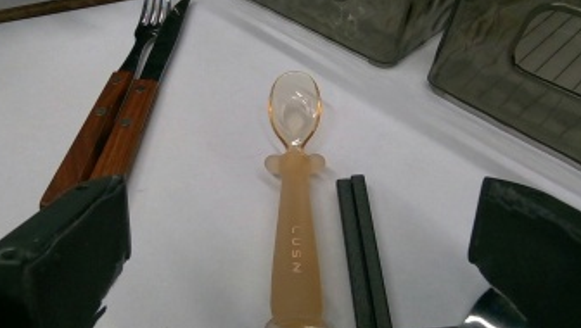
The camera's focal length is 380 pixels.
Prompt: The point at (379, 271) is how far from the camera? (in meters)
Response: Around 0.143 m.

Prompt: Tell me which of the point at (232, 246) and the point at (44, 118) is more distant from the lens.
Response: The point at (44, 118) sits farther back.

Prompt: Camera distance of the point at (419, 182)? (in meters)
Response: The camera is 0.176 m from the point at (419, 182).

Prompt: Which object lies further away from the lens, the point at (332, 4) or the point at (185, 240)?
Response: Looks like the point at (332, 4).

Prompt: Looking at this photo, what's the depth of the point at (510, 290)? (in meters)
Response: It's roughly 0.083 m from the lens.

